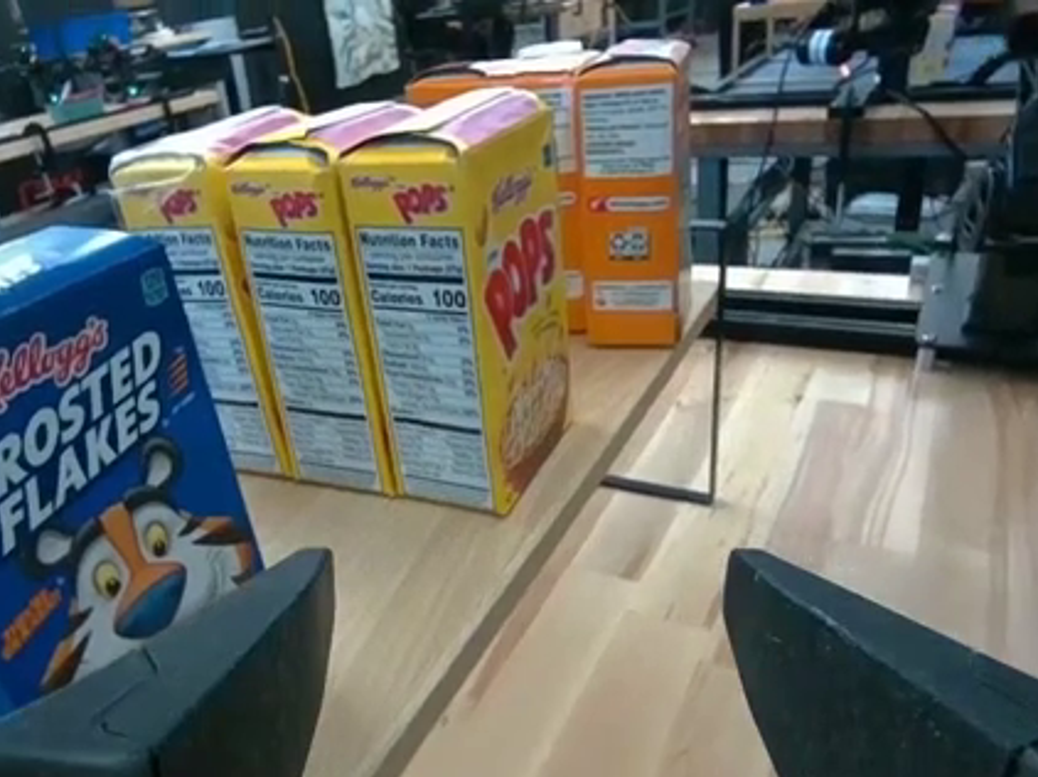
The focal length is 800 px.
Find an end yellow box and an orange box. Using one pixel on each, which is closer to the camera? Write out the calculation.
End yellow box: pixel (448, 180), depth ≈ 22.0 cm
Orange box: pixel (635, 134), depth ≈ 32.6 cm
Comparison: 22.0 < 32.6
Closer to the camera: end yellow box
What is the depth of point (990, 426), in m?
0.544
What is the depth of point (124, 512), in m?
0.174
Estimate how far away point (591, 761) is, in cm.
35.8
